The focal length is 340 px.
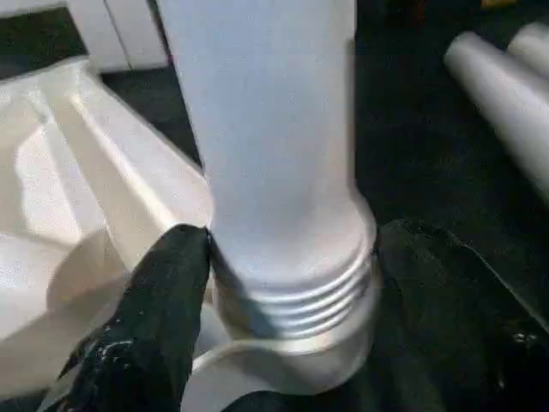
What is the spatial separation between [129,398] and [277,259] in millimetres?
36

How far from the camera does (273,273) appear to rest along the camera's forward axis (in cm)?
7.2

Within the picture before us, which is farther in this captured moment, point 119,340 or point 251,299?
point 251,299

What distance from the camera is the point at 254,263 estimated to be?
0.073 metres

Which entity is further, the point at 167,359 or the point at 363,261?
the point at 363,261

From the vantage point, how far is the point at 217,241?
0.075 m

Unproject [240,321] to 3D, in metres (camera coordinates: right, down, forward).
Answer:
(-0.008, 0.027, 0.080)

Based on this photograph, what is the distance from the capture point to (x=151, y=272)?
61mm

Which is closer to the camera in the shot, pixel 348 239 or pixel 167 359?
pixel 167 359

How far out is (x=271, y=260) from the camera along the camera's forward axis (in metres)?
0.072

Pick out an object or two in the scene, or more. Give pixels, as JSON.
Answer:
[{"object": "corner socket", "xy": [283, 377]}]

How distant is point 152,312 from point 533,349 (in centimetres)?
5.5

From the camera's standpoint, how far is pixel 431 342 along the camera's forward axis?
0.200 ft

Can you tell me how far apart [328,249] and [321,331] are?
0.020m

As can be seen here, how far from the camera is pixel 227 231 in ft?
0.238

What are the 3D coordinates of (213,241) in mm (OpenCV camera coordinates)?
(-14, 8, 77)

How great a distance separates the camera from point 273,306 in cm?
7.4
